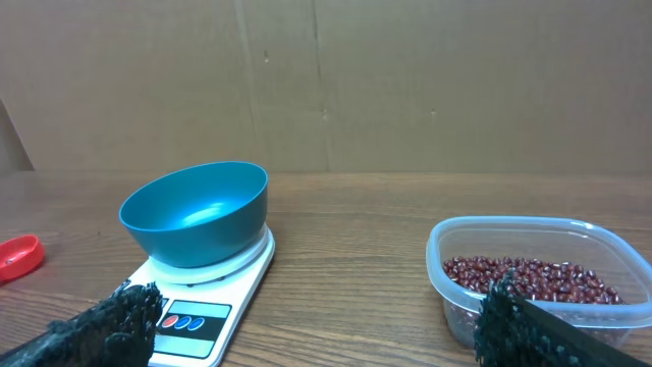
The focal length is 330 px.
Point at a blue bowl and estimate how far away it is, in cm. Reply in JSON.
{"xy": [194, 214], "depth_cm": 44.9}
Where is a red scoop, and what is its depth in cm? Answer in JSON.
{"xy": [21, 250], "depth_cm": 46.0}
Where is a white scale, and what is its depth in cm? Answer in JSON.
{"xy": [207, 294], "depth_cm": 33.9}
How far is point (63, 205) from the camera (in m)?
0.650
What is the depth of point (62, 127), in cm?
78.6
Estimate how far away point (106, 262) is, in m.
0.452
